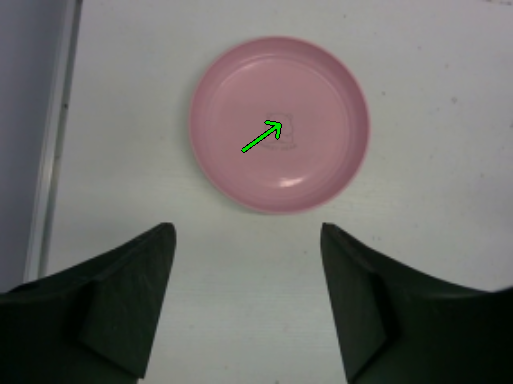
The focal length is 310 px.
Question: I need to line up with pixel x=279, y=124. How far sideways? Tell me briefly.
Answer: 3.0 centimetres to the right.

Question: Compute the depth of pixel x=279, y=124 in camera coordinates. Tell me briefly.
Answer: Somewhere near 36.3 centimetres.

